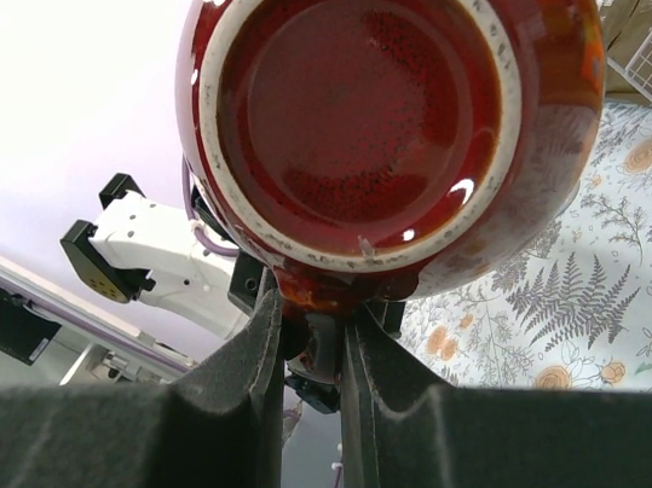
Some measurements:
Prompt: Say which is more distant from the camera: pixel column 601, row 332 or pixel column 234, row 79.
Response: pixel column 601, row 332

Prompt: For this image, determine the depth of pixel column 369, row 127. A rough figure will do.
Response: about 0.09 m

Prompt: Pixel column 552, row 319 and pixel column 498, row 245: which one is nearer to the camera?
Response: pixel column 498, row 245

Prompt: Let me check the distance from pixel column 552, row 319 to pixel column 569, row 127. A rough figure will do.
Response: about 0.39 m

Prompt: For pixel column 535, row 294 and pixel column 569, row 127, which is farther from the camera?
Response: pixel column 535, row 294

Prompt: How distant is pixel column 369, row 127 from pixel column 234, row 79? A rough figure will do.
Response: about 0.03 m

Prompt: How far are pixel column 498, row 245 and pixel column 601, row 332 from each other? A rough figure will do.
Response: about 0.34 m

